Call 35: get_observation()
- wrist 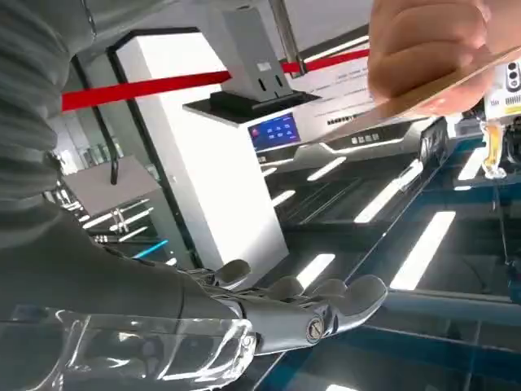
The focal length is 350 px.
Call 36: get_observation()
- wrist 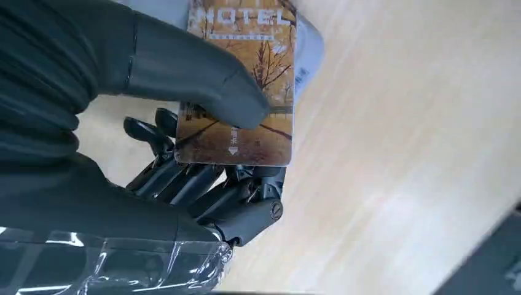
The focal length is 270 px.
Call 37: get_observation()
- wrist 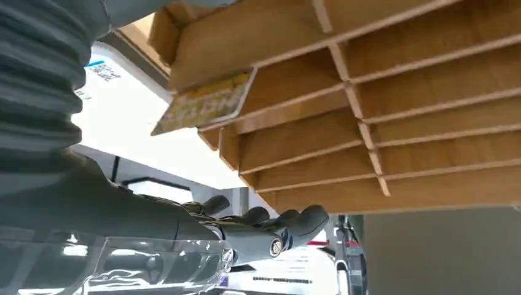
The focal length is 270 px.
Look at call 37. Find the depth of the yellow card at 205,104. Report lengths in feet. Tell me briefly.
I'd estimate 0.5 ft.

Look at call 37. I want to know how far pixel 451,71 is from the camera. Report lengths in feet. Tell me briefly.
Its depth is about 0.5 ft.

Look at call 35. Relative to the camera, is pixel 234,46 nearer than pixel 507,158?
Yes

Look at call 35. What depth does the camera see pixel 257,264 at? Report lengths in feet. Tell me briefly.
Close to 14.1 ft.

